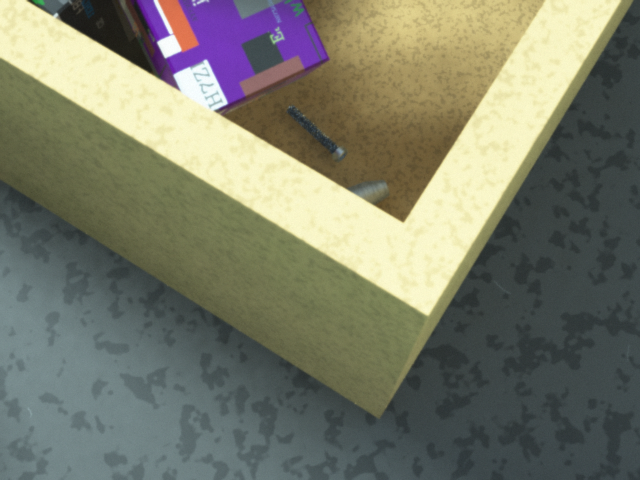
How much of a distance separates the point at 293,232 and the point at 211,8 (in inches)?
4.27

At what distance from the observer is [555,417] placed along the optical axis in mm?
327

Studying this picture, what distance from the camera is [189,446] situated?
0.325 metres

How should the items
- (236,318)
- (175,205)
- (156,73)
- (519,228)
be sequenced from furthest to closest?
(519,228)
(236,318)
(156,73)
(175,205)

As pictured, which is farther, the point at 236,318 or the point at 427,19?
the point at 427,19

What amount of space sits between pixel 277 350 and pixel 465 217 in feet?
0.543

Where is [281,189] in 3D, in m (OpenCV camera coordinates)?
(-0.007, -0.009, 0.171)

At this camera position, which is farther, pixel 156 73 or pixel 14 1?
pixel 156 73

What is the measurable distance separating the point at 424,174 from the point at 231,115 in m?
0.077

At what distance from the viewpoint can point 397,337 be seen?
0.194 metres

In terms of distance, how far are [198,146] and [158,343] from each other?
174 millimetres

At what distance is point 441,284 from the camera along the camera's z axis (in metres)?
0.166

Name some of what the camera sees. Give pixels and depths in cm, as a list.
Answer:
- bolt [318,134]: 35.0 cm

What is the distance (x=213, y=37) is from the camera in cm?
25.5

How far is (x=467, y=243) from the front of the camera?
168 millimetres

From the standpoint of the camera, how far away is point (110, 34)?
1.054 feet

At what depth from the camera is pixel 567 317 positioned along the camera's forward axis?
33.7cm

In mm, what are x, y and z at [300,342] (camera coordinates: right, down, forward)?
(-6, 30, 278)
